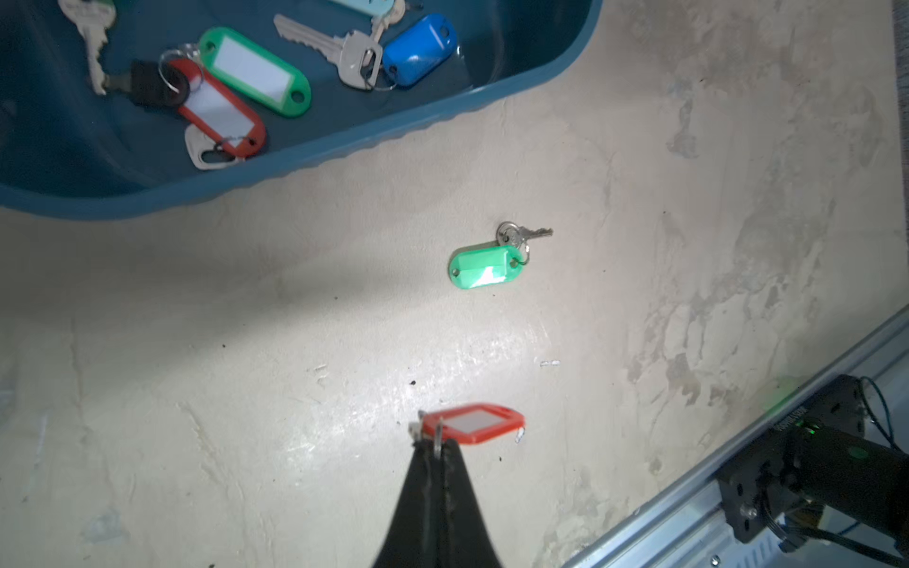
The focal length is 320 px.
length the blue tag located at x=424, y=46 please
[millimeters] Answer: 46
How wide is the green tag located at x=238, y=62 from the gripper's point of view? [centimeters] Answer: 2.2
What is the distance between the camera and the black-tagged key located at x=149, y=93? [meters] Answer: 0.138
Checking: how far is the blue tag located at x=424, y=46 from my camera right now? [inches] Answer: 6.7
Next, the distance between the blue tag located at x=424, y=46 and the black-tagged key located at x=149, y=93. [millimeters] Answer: 129
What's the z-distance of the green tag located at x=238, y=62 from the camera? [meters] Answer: 0.146
